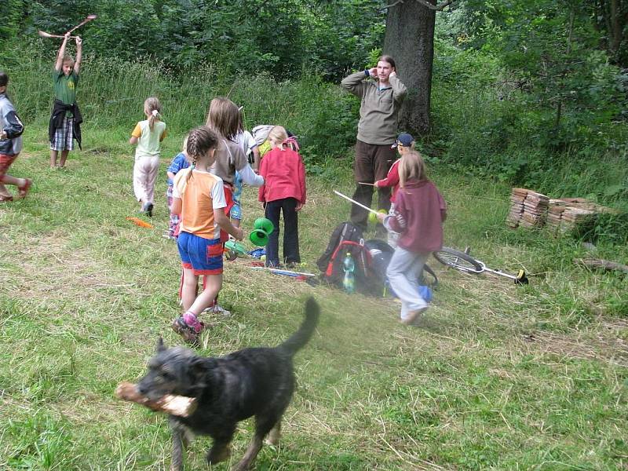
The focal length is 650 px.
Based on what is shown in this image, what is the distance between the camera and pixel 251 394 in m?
3.18

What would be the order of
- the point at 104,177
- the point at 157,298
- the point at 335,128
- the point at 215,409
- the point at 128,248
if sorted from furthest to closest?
1. the point at 335,128
2. the point at 104,177
3. the point at 128,248
4. the point at 157,298
5. the point at 215,409

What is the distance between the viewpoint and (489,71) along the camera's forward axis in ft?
59.0

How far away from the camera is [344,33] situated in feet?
61.6

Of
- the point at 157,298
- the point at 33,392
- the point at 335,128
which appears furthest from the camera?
the point at 335,128

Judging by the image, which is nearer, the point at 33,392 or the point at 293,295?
the point at 33,392

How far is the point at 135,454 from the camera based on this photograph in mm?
3420

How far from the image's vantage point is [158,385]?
9.16 ft

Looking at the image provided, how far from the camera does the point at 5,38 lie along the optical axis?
15.4m

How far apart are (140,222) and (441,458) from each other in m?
5.24

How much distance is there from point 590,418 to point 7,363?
12.7 feet

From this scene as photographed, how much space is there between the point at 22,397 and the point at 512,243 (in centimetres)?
651

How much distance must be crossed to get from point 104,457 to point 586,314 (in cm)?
473

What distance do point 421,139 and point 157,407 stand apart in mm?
10342

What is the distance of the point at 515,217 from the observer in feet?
29.8

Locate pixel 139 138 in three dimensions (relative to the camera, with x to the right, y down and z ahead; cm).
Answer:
(-228, -126, 841)

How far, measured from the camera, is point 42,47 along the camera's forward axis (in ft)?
48.3

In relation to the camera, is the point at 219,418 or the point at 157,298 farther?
the point at 157,298

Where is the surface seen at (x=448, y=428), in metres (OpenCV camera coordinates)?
(0.85, 1.22, 4.09)

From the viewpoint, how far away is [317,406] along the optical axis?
4.24 metres

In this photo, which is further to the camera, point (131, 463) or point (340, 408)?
point (340, 408)

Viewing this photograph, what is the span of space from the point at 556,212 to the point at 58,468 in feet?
23.6

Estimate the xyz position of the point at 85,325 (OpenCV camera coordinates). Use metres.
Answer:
(-1.76, 0.69, 4.99)
